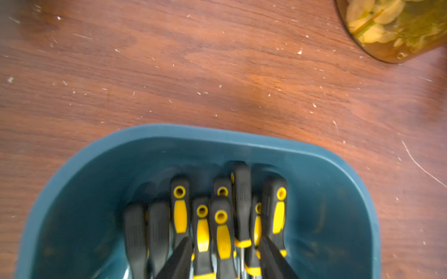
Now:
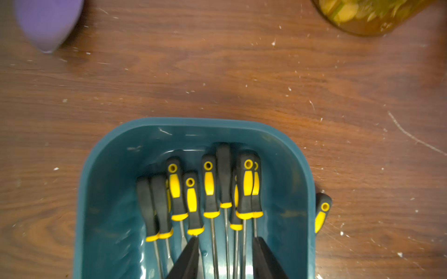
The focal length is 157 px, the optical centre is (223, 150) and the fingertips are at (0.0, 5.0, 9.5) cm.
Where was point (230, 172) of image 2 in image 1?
[250, 201]
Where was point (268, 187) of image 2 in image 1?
[292, 219]
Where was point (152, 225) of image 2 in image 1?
[142, 276]
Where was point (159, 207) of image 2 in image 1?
[156, 249]
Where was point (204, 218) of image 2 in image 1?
[214, 260]
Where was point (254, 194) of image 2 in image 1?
[281, 231]
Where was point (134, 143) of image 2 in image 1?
[129, 156]
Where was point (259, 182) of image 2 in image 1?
[286, 215]
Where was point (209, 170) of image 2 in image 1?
[224, 197]
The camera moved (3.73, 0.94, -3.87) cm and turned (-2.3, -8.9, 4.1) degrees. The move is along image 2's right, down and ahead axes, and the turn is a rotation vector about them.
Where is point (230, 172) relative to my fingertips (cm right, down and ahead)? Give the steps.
Match in image 1: (250, 201)
Lens distortion: small
With the camera's turn undone = (250, 201) rotated by (2.3, 8.9, -4.1) degrees = (279, 193)
Disparity in x = 279 − 230 = 49 px
Pixels from centre = 279 − 223 = 56 px
Depth = (focal length × move right − pixels from centre × move ahead) / disparity = (157 × 3.73 − 56 × (-3.87)) / 49 = (585.61 − (-216.72)) / 49 = 802.33 / 49 = 16.4 cm
Right of the camera ≈ 0.7 cm
Down from the camera ≈ 2.1 cm
From the fingertips = (right, down, depth) − fingertips = (0.7, 2.1, 16.4) − (0.0, 5.0, 9.5) = (0.7, -2.9, 6.9) cm
Between the fingers? no
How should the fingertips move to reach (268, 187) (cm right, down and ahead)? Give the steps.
Match in image 1: (292, 219)
Lens distortion: small
With the camera's turn undone = (292, 219) rotated by (2.3, 8.9, -4.1) degrees = (327, 211)
Disparity in x = 327 − 268 = 59 px
Pixels from centre = 327 − 223 = 104 px
Depth = (focal length × move right − pixels from centre × move ahead) / disparity = (157 × 3.73 − 104 × (-3.87)) / 59 = (585.61 − (-402.48)) / 59 = 988.09 / 59 = 16.7 cm
Right of the camera ≈ 4.7 cm
Down from the camera ≈ 3.7 cm
From the fingertips = (right, down, depth) − fingertips = (4.7, 3.7, 16.7) − (0.0, 5.0, 9.5) = (4.7, -1.3, 7.2) cm
Between the fingers? no
